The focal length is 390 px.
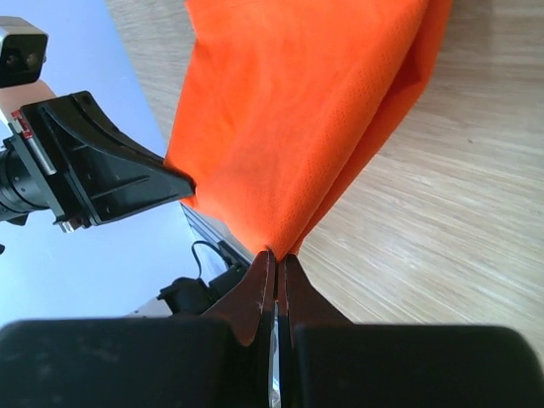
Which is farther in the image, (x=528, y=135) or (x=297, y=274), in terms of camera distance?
(x=528, y=135)

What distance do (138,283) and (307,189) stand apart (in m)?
0.83

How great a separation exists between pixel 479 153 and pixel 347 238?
6.31 inches

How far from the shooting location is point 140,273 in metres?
0.90

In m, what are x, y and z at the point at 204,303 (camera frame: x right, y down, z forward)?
(-0.105, 0.155, 0.603)

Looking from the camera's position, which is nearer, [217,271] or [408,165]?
[408,165]

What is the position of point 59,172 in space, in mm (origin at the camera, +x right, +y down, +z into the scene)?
(-160, -24, 295)

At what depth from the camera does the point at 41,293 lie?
2.587 feet

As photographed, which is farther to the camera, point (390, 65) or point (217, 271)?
point (217, 271)

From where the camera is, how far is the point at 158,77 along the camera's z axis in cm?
57.4

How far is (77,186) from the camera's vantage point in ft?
1.00

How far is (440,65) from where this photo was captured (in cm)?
17.8

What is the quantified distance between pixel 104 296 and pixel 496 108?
2.885 ft

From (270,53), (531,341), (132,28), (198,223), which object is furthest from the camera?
(198,223)

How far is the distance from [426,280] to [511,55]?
16.0 cm

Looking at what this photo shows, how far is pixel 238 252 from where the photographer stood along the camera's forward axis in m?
0.67

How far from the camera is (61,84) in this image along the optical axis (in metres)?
0.68

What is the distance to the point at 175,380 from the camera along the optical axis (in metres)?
0.03

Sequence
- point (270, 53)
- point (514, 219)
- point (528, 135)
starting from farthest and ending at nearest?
1. point (270, 53)
2. point (514, 219)
3. point (528, 135)

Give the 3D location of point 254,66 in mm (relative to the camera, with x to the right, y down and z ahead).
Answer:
(-12, -99, 279)

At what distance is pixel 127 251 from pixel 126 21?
0.48 metres

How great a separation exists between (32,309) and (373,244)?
767mm

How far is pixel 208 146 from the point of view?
0.984 feet
